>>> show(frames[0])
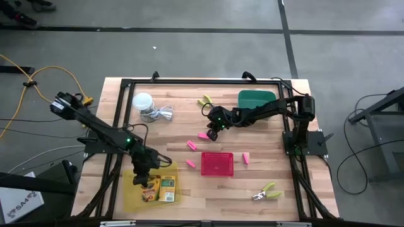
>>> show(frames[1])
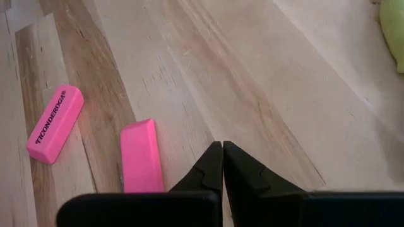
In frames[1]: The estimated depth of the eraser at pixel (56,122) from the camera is 148 mm.
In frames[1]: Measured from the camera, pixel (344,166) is 115 mm away.
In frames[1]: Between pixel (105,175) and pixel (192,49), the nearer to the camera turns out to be pixel (105,175).
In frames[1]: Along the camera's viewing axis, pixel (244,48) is 154 mm out.
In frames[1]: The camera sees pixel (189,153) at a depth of 135 mm.
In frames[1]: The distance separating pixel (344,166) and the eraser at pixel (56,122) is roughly 192 mm.
